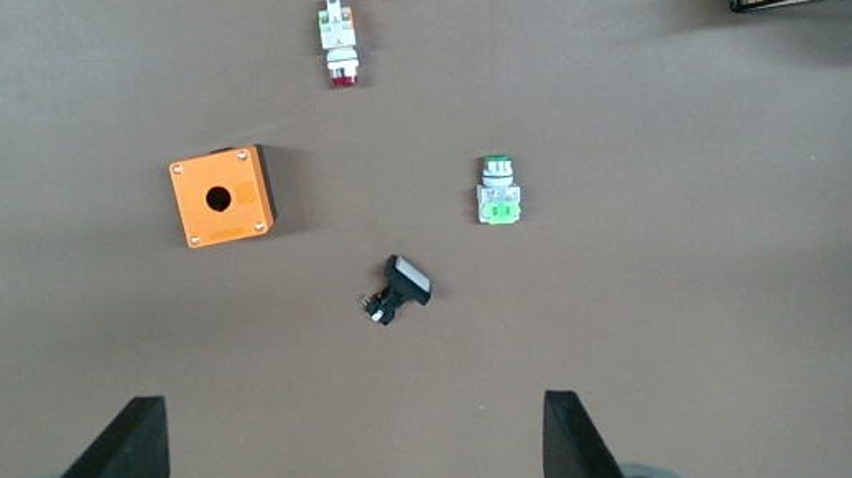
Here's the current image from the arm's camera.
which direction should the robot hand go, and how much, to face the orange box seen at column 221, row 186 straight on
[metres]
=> left 0.146 m / up 0.012 m
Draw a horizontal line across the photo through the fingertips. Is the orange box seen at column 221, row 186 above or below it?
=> above
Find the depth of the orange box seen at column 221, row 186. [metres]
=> approx. 0.554 m
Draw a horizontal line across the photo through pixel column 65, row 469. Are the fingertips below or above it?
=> above
